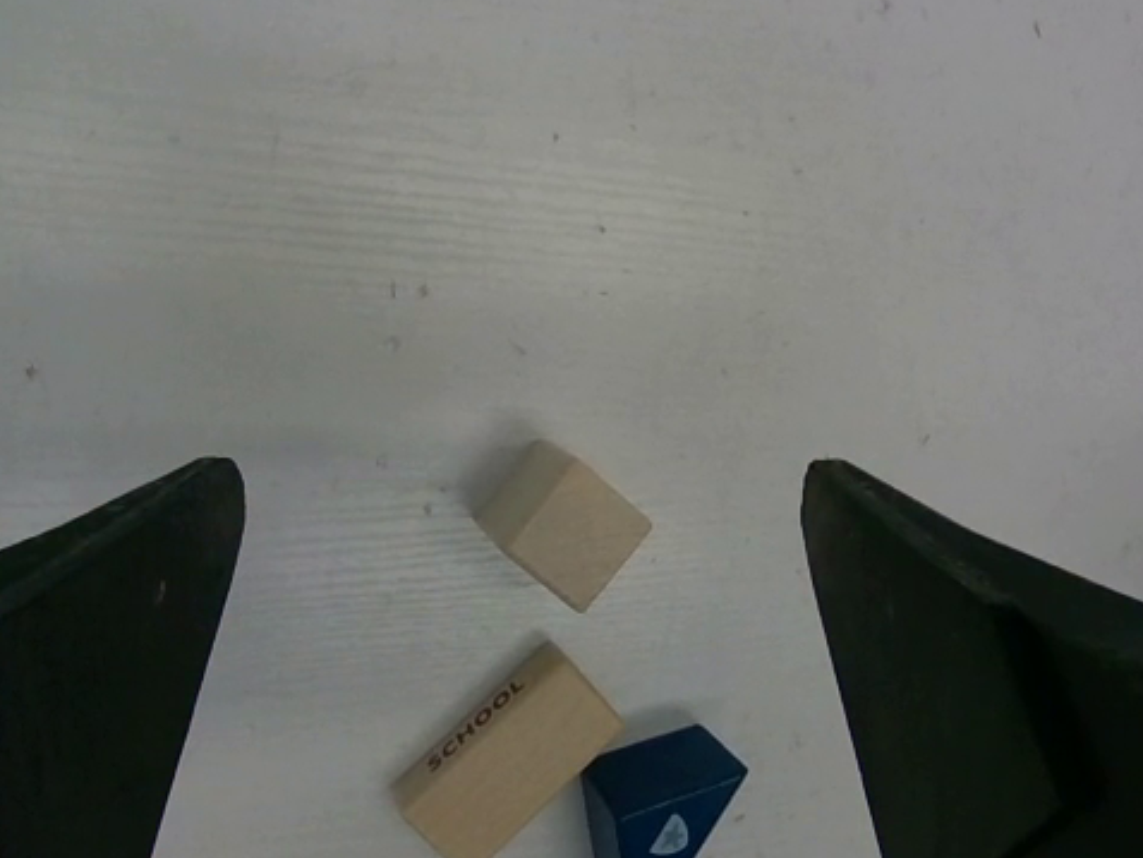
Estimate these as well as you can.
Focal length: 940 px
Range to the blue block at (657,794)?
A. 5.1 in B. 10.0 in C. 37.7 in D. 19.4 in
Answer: B.
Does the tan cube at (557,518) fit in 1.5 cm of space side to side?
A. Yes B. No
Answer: B.
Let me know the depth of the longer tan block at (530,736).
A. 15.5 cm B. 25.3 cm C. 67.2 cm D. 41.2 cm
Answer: B.
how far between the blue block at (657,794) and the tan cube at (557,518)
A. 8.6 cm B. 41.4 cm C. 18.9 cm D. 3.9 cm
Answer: A.
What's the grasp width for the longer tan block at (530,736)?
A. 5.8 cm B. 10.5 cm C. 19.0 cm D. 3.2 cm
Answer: D.
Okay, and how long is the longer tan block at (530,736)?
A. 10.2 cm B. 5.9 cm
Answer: B.
